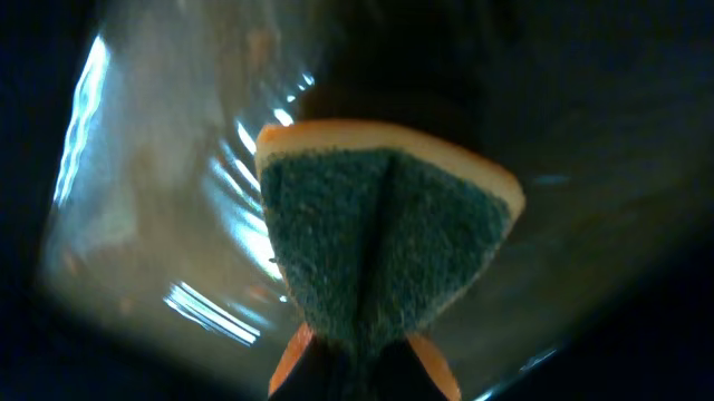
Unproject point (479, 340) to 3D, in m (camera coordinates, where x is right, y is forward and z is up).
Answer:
(0.047, 0.142, -0.055)

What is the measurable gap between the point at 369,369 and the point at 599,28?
0.324ft

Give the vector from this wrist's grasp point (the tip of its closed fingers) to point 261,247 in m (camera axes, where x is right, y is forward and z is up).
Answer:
(-0.034, 0.033, 0.017)

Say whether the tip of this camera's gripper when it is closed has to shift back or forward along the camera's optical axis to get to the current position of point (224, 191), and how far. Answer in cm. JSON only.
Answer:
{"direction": "forward", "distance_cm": 2.3}

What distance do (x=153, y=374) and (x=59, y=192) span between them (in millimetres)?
91

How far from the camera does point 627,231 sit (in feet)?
0.38

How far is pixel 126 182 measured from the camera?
11.8 centimetres

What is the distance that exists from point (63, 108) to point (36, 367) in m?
0.11

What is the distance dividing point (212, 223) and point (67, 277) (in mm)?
68

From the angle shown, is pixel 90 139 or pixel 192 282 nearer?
pixel 90 139

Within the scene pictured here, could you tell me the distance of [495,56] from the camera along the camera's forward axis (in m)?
0.10

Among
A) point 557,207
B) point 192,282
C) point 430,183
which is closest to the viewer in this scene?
point 430,183

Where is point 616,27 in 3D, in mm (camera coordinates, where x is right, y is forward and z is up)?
(64, 90, 44)

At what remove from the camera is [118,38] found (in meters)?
0.10

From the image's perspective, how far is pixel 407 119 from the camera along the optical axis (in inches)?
4.07

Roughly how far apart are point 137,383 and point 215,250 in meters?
0.08

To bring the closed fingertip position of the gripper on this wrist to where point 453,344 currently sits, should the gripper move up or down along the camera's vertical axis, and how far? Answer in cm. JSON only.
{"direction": "down", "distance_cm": 2.4}

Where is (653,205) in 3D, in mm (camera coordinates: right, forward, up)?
(91, 112, -1)

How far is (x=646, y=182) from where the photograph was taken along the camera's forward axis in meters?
0.11

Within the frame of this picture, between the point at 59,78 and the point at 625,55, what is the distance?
153 millimetres

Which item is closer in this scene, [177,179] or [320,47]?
[320,47]

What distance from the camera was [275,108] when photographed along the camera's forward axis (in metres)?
0.10

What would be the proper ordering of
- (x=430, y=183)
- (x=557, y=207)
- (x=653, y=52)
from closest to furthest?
(x=430, y=183) < (x=653, y=52) < (x=557, y=207)

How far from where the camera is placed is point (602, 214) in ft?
0.38

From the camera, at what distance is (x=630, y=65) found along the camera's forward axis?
9.4 cm

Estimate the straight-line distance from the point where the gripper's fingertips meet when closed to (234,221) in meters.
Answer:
0.06

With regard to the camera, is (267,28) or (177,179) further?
(177,179)
